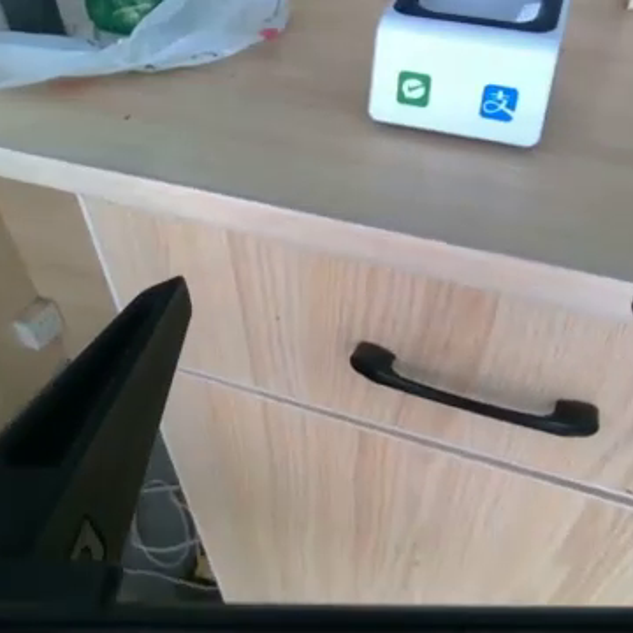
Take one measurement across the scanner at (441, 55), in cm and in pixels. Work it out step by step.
Actual size ≈ 8.6 cm
Edges: (374, 44), (553, 75)
Size in pixels = sqrt((553 - 374)^2 + (75 - 44)^2) = 182 px
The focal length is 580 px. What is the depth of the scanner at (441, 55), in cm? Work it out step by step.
Distance = focal length * actual size / size in pixels = 580 * 8.6 / 182 = 27.4 cm
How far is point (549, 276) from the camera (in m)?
0.237
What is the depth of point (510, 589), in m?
0.439
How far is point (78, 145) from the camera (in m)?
0.301
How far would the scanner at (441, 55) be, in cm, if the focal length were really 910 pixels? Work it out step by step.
Distance = focal length * actual size / size in pixels = 910 * 8.6 / 182 = 43.0 cm
